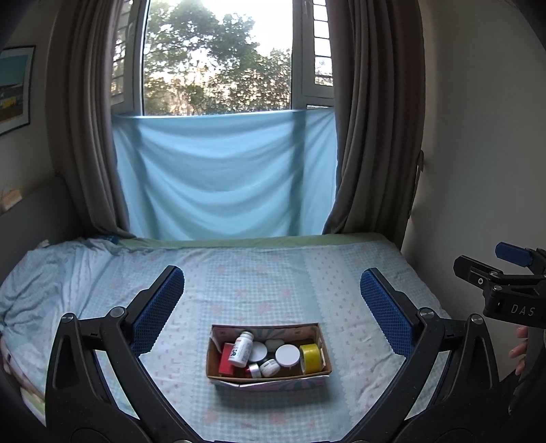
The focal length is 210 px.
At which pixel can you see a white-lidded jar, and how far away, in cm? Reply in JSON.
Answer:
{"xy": [287, 354], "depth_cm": 47.1}

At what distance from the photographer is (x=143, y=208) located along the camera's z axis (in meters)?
1.134

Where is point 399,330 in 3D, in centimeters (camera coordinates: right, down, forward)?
(5.6, 5.4, 6.9)

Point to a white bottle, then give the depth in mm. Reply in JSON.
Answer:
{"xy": [241, 348], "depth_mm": 457}

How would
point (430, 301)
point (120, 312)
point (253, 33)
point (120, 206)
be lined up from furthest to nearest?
point (120, 206)
point (253, 33)
point (430, 301)
point (120, 312)

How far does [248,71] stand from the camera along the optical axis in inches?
35.58

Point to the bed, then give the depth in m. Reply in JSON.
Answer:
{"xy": [238, 286], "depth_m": 0.762}

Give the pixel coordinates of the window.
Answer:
(218,57)

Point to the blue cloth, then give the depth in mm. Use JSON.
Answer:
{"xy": [222, 177], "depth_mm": 1094}

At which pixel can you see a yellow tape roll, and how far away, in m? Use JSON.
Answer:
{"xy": [311, 357], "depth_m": 0.432}

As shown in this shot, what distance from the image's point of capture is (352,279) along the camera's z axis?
0.774 metres

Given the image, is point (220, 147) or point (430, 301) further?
point (220, 147)

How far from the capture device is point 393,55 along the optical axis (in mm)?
663

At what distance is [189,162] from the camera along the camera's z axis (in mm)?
1039

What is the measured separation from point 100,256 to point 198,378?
745 mm

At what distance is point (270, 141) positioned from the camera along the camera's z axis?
3.402 ft

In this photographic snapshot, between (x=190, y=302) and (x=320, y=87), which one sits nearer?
(x=190, y=302)

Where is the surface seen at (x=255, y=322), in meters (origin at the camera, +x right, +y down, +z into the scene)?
(-0.060, 0.374, 0.620)

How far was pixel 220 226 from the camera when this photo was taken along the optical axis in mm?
1220

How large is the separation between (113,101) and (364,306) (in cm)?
161.1

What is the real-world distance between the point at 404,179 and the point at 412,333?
1.104m

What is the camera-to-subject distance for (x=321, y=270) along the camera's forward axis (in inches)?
32.92

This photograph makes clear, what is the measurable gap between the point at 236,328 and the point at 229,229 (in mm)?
771
